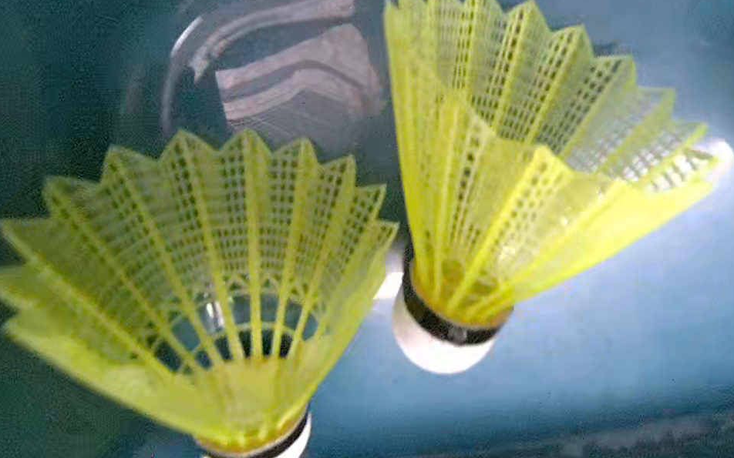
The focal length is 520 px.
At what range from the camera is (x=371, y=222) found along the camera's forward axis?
0.420 ft

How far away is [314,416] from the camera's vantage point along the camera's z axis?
163mm

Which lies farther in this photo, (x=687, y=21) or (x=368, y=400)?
(x=368, y=400)

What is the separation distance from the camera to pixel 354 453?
0.550ft

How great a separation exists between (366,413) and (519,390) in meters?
0.046

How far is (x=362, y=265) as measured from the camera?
5.16 inches

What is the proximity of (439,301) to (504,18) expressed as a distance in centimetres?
5.8

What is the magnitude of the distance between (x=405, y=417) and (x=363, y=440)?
15 millimetres

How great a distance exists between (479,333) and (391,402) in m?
0.055

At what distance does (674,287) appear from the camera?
0.437 feet

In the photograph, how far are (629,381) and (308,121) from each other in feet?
0.385

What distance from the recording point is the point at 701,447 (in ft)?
0.499

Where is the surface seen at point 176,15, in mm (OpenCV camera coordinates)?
(-36, -41, 116)

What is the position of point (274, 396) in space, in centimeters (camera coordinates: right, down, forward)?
(-1.9, 3.6, 13.0)

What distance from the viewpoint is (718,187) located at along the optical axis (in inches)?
4.69

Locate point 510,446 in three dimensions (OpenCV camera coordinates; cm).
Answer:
(4.7, 6.6, 16.2)

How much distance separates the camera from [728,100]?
10.8 centimetres

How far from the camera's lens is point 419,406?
159 mm

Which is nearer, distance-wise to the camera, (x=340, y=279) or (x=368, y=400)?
(x=340, y=279)
